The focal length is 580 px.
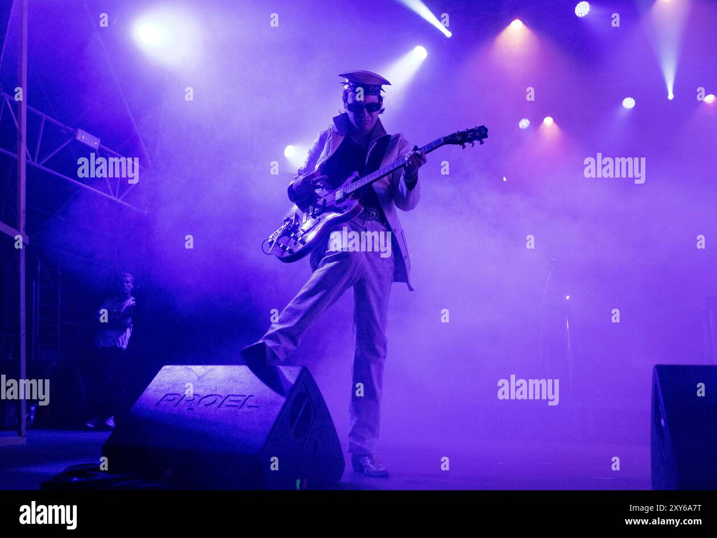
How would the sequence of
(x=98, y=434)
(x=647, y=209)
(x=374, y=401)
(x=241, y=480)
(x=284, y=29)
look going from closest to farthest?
(x=241, y=480)
(x=374, y=401)
(x=98, y=434)
(x=284, y=29)
(x=647, y=209)

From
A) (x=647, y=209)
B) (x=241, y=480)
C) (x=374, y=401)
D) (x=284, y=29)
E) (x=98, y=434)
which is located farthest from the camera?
(x=647, y=209)

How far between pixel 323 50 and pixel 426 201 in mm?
2025

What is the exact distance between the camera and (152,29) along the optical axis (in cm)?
592

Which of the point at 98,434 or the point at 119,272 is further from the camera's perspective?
the point at 119,272

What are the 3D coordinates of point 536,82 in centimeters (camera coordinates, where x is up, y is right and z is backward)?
(267, 255, -835)

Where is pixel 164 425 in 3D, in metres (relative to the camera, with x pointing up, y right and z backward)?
(-0.69, -0.85, -2.56)

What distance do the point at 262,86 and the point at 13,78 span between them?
99.5 inches

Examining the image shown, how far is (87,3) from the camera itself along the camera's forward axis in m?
5.85

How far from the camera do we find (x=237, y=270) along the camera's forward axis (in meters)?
6.00

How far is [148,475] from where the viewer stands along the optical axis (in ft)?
8.31

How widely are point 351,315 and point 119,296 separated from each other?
7.83 ft

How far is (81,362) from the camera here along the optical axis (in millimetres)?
6264

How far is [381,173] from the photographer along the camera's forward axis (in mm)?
3228

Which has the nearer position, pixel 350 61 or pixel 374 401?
pixel 374 401

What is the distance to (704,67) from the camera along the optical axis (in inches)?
328

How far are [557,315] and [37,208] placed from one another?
647 cm

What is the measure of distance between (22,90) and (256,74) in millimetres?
2470

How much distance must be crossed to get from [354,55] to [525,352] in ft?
13.2

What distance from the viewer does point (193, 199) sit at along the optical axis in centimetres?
624

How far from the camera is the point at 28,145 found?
624cm

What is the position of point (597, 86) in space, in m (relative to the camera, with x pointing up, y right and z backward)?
(2.69, 3.51, -8.57)

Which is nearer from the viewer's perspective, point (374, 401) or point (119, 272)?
point (374, 401)
